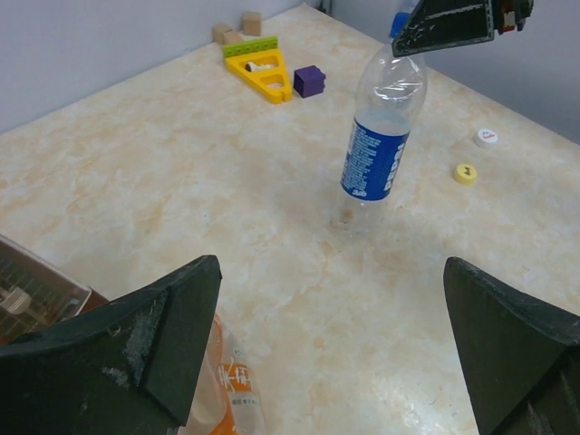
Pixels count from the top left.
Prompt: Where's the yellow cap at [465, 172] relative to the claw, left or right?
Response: Right.

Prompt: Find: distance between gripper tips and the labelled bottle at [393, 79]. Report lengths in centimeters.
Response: 22.6 centimeters.

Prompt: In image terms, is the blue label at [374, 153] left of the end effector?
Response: No.

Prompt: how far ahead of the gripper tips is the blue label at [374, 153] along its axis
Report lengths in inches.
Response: 7.8 inches.

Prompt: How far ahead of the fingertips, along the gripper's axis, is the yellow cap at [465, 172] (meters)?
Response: 0.315 meters.

